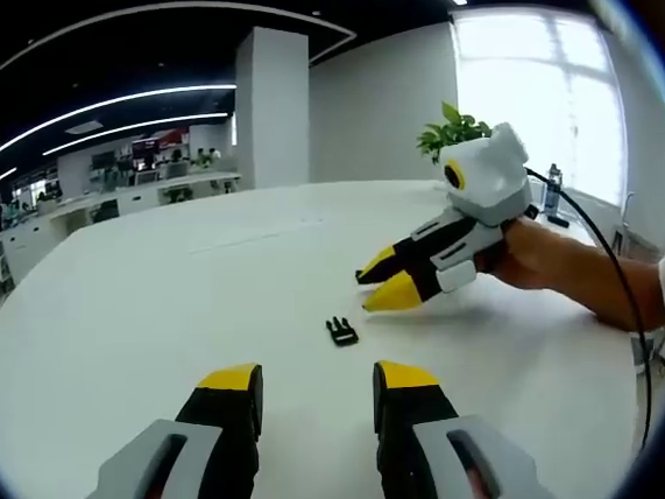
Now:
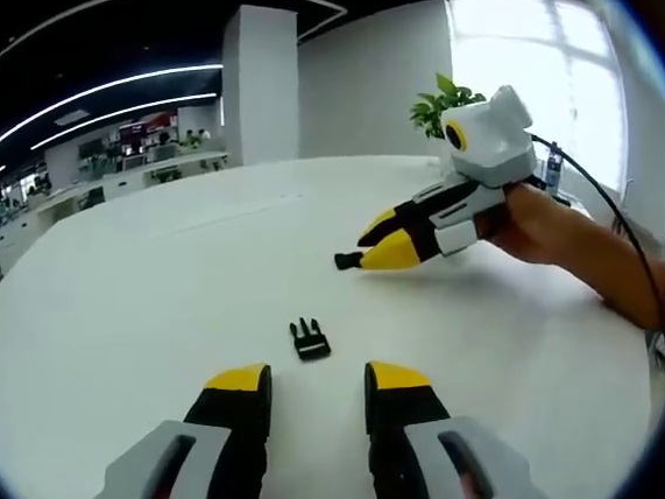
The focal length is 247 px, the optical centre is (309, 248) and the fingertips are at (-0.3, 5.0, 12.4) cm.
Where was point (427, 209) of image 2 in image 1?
[428, 249]
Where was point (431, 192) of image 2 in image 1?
[429, 229]
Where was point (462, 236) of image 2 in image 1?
[463, 275]
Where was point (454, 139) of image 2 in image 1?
[453, 178]
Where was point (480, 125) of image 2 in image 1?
[478, 164]
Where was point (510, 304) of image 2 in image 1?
[506, 325]
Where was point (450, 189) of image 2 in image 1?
[447, 226]
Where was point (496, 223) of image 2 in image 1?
[494, 259]
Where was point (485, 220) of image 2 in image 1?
[483, 258]
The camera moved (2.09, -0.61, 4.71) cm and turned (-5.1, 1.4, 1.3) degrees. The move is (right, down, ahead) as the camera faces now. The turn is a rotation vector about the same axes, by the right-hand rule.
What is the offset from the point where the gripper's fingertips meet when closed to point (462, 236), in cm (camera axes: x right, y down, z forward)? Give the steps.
In image 1: (463, 275)
Lens distortion: too large to triangulate
Estimated depth ≈ 15.5 cm
Right of the camera ≈ 11.2 cm
Down from the camera ≈ -0.9 cm
From the fingertips = (right, down, depth) - fingertips = (11.2, -0.9, 15.5) - (-0.3, 5.0, 12.4) = (11.5, -5.9, 3.1) cm
Would closing now pinch that exact spot? no
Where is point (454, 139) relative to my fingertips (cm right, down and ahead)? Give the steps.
In image 1: (453, 178)
Lens distortion: too large to triangulate
Estimated depth ≈ 16.1 cm
Right of the camera ≈ 11.9 cm
Down from the camera ≈ -8.9 cm
From the fingertips = (right, down, depth) - fingertips = (11.9, -8.9, 16.1) - (-0.3, 5.0, 12.4) = (12.2, -13.9, 3.7) cm
Would closing now pinch that exact spot? no
